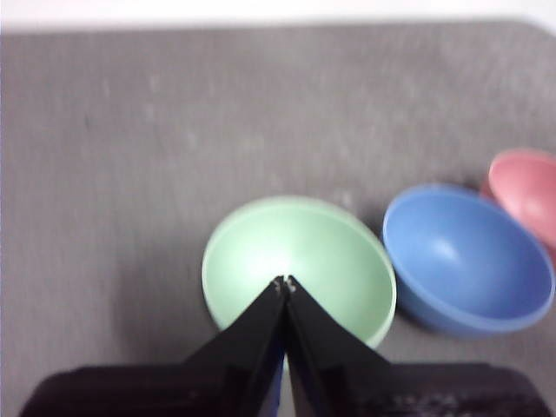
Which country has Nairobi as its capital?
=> Nairobi is the capital of Kenya.
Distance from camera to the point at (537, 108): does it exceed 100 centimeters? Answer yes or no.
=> no
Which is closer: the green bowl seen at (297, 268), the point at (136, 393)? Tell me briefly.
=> Looks like the point at (136, 393).
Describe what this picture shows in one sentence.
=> A black gripper is in front of a green bowl, with a blue bowl and a red bowl to its right on a grey surface.
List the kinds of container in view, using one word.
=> Bowls
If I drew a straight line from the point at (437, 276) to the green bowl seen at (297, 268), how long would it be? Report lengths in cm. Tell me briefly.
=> Roughly 14.5 centimeters.
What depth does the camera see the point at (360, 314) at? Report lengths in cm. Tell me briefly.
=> Looks like 32.6 centimeters.
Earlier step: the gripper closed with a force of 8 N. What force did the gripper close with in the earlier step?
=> The gripper closed with a force of 8 N.
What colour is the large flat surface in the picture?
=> Dark grey
